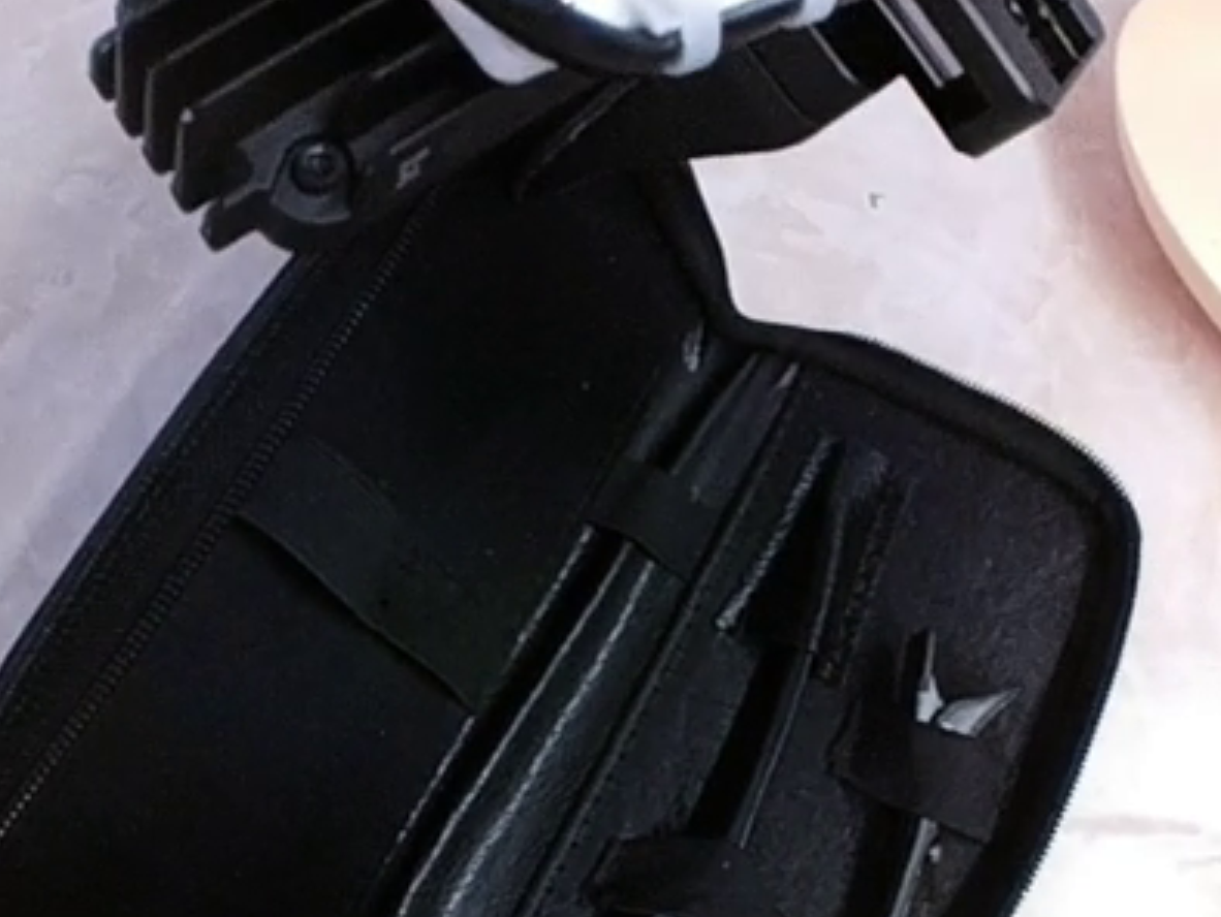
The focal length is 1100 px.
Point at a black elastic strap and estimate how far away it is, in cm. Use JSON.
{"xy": [317, 503], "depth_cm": 17.3}
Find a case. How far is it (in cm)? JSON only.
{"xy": [522, 766], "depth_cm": 22.0}
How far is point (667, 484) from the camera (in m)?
0.24
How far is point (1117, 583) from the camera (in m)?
0.23
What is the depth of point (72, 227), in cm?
28.0
